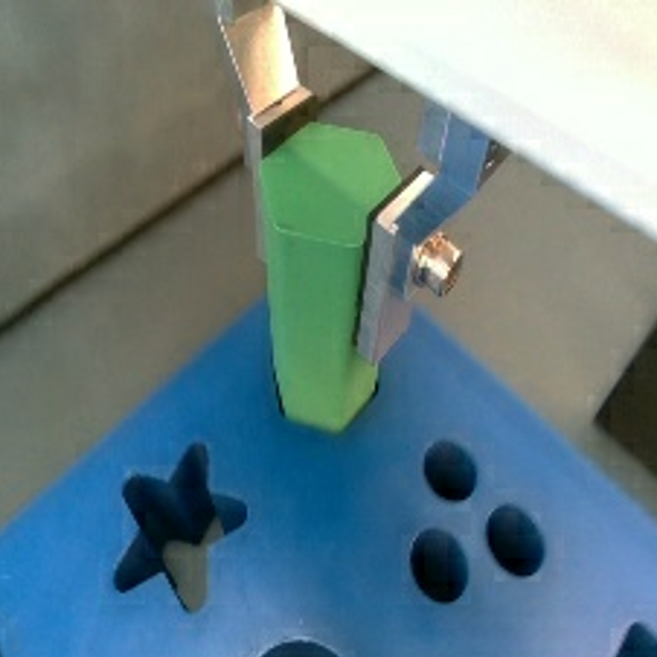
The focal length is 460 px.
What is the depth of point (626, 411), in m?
0.207
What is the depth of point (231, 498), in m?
0.161
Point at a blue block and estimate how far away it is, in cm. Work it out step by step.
Pixel: (443, 562)
Edges: (10, 524), (655, 524)
Size in pixels = 655 - 10 = 645 px
Physical size ≈ 22.0 cm
Distance = focal length × physical size / size in pixels = 460 × 22.0 / 645 = 15.7 cm
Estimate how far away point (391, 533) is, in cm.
15.2
